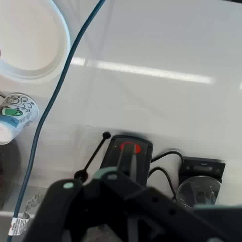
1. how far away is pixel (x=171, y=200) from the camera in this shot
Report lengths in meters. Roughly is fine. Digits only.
0.09
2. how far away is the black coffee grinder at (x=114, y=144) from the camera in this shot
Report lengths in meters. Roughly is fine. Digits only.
0.63
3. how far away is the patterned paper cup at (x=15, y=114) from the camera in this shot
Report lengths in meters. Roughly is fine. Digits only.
0.61
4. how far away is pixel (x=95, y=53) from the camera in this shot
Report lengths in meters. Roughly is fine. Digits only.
0.58
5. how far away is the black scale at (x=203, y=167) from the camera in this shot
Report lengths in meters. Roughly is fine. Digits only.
0.69
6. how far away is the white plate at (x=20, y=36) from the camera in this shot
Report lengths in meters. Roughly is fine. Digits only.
0.59
